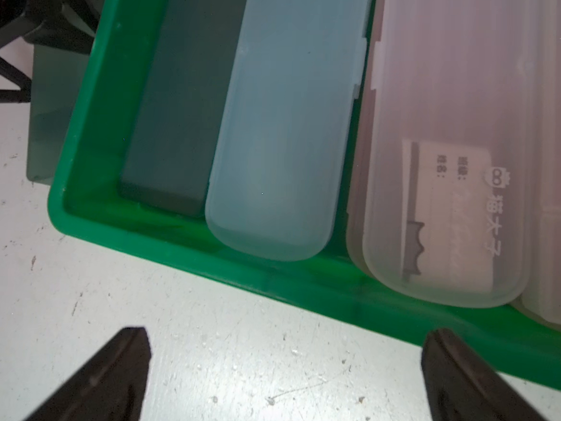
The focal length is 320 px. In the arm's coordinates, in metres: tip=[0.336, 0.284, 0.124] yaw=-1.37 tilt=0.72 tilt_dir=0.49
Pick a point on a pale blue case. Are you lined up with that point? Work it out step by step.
Pale blue case: at (299, 63)
Going straight down, the gripper lands at: (325, 313)
Offset right in the image ≈ -0.018 m
Offset up in the image ≈ 0.127 m
Image right, in the arm's axes = (cos(yaw), sin(yaw)) = (cos(-1.37), sin(-1.37)) = (0.199, -0.980)
Image up, in the arm's axes = (-sin(yaw), cos(yaw)) = (0.980, 0.199)
Move = offset right × image right + offset up × image up = -0.018 × (0.199, -0.980) + 0.127 × (0.980, 0.199) = (0.121, 0.043) m
New position = tip + move = (0.336, 0.284) + (0.121, 0.043) = (0.457, 0.327) m
Length of the move = √(0.121² + 0.043²) = 0.128 m
Lined up (within 0.02 m)? 0.128 ≥ 0.02, so no
